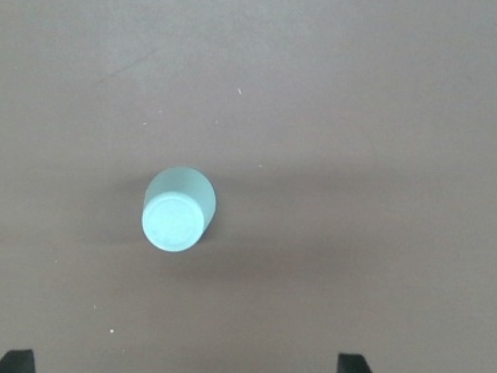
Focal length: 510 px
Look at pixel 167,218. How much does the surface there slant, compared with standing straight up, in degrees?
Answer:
about 82 degrees
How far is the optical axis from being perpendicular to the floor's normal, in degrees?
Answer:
about 78 degrees
